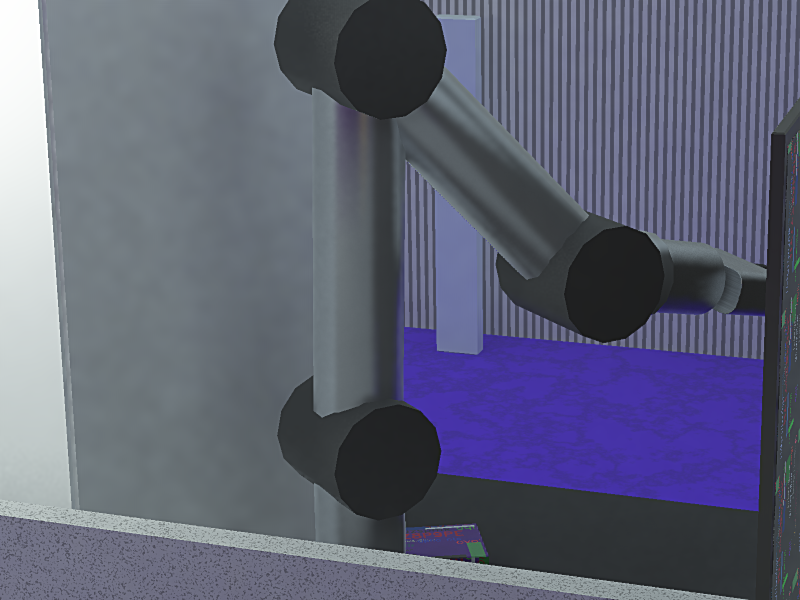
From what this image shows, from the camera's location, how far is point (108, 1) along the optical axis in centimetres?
142.9

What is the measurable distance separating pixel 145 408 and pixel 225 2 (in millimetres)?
313

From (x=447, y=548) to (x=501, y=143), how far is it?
0.418 meters

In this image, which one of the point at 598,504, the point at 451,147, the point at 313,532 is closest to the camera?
the point at 451,147

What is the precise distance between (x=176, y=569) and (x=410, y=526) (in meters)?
0.816

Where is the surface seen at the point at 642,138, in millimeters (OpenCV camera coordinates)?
(583, -388, 4990)

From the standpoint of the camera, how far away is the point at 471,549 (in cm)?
178.7

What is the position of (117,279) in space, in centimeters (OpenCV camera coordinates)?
(-20.1, -1.5, 147.7)

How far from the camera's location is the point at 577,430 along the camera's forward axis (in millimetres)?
4583

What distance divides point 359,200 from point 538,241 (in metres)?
0.144

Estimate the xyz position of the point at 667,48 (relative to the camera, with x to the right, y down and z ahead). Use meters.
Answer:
(0.632, -0.594, 4.908)

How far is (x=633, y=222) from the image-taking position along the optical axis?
16.586ft

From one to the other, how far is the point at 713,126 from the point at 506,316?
729 millimetres

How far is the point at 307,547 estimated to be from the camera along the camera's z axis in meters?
1.087

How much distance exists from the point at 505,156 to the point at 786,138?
15.76 inches

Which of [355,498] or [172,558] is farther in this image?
[355,498]

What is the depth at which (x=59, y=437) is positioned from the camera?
1450 mm

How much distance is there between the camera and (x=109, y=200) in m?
1.457

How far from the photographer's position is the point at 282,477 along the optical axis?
1.740 metres

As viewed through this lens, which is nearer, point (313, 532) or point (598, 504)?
point (313, 532)

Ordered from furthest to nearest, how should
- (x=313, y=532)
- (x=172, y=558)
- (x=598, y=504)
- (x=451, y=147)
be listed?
(x=598, y=504)
(x=313, y=532)
(x=451, y=147)
(x=172, y=558)

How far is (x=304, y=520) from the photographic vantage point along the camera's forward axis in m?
1.786
